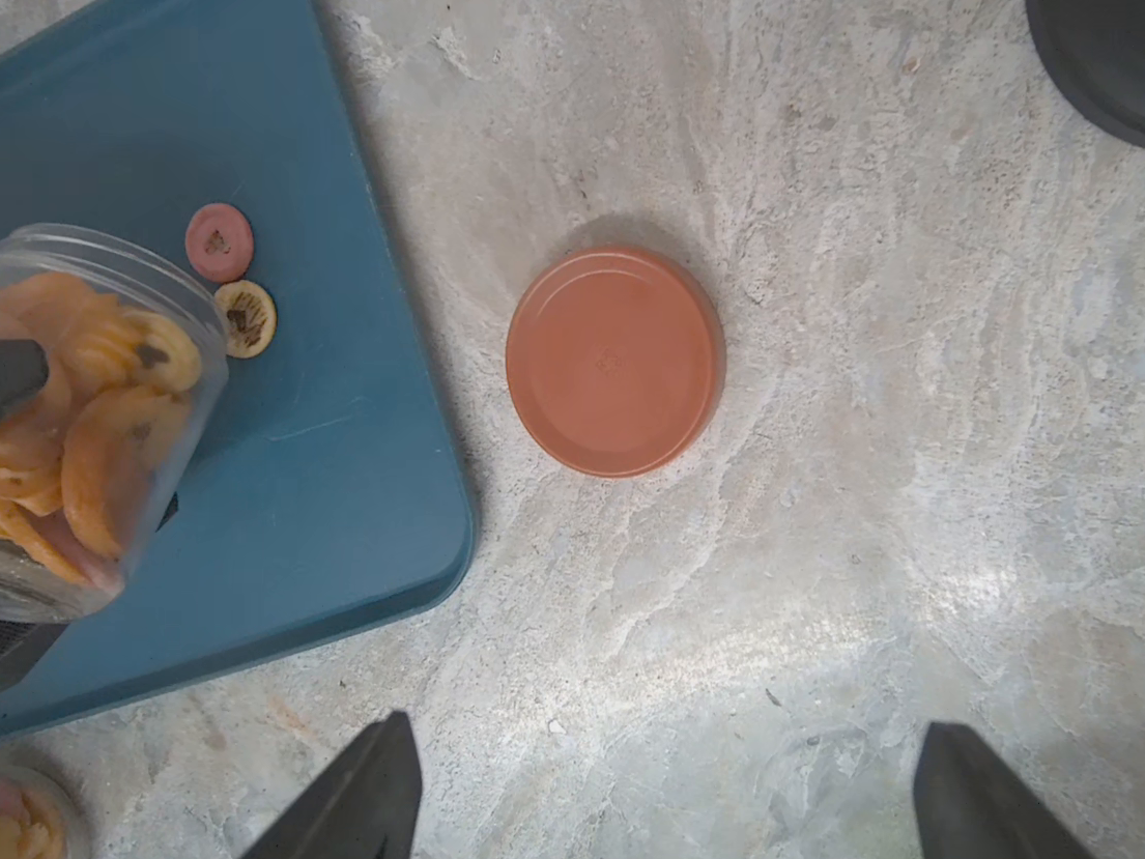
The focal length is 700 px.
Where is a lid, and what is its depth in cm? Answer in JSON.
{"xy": [614, 358], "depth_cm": 26.4}
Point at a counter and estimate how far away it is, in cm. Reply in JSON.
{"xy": [884, 451], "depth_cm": 26.3}
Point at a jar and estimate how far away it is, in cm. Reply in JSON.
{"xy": [55, 389], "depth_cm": 22.7}
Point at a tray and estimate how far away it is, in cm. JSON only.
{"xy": [304, 471], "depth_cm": 30.4}
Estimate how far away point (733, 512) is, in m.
0.275
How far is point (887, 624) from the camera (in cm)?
26.7
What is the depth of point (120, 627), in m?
0.330
